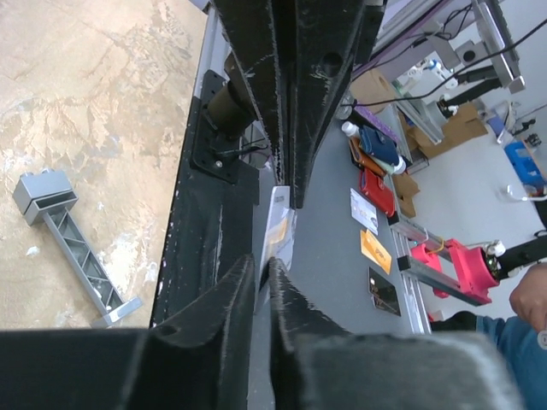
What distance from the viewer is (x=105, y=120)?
1.205 feet

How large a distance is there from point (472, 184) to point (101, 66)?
2730 millimetres

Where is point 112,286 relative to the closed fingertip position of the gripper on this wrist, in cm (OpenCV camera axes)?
(-13.2, 4.2, 13.0)

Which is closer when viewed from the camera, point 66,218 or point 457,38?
point 66,218

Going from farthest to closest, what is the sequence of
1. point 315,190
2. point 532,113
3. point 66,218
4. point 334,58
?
point 532,113 > point 315,190 > point 66,218 > point 334,58

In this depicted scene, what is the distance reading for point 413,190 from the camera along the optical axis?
9.101ft

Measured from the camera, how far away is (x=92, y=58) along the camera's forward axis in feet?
1.278

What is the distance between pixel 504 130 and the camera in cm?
255.4

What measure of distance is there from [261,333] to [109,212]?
30.7 centimetres

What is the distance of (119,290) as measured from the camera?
0.301 meters

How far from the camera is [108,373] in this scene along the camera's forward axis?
3.0 centimetres

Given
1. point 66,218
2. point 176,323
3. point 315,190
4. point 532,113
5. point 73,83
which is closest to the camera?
point 176,323

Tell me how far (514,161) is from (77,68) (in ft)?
9.578

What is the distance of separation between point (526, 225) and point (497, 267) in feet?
5.675

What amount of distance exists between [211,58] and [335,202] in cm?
33.5

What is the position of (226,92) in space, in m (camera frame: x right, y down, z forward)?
(-0.070, -0.152, 0.440)

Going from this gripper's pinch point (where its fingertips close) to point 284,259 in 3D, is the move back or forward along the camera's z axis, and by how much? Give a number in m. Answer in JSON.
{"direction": "forward", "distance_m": 0.022}

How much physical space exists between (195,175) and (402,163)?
0.616 metres

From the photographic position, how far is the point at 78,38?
0.388m

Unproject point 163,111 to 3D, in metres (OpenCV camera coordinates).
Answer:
(-0.151, -0.126, 0.435)

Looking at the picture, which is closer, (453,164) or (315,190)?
(315,190)

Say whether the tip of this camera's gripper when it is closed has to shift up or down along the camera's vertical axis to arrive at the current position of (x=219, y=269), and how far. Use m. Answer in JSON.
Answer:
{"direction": "down", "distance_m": 0.046}

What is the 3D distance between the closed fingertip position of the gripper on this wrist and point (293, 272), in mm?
323

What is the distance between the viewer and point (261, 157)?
53.2 centimetres

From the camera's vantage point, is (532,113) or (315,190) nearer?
(315,190)

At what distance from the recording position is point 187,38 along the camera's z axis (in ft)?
1.781

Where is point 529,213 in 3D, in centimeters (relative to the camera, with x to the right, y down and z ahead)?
(169.6, 3.6, 222.9)
